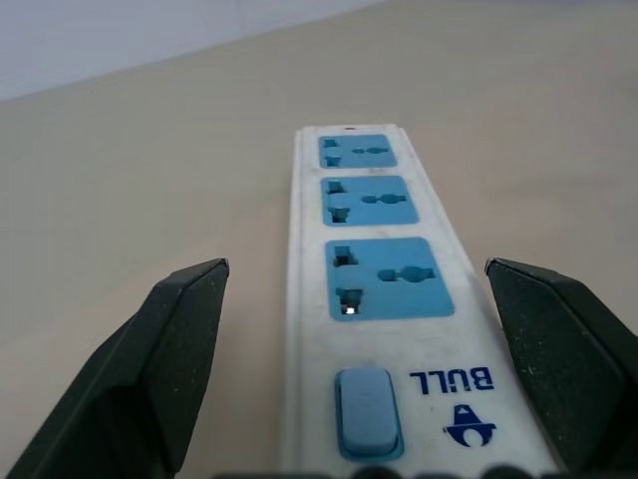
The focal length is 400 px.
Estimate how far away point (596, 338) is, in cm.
6.5
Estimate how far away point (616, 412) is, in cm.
6.0
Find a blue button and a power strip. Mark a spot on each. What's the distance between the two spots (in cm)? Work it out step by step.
Blue button: at (369, 424), depth ≈ 7.7 cm
Power strip: at (402, 383), depth ≈ 8.6 cm
Difference across the image ≈ 1.0 cm
Depth difference = 8.6 - 7.7 = 0.9 cm
Distance = sqrt(difference across the image^2 + depth difference^2) = sqrt(1.0^2 + 0.9^2) = 1.3 cm
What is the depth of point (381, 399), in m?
0.081
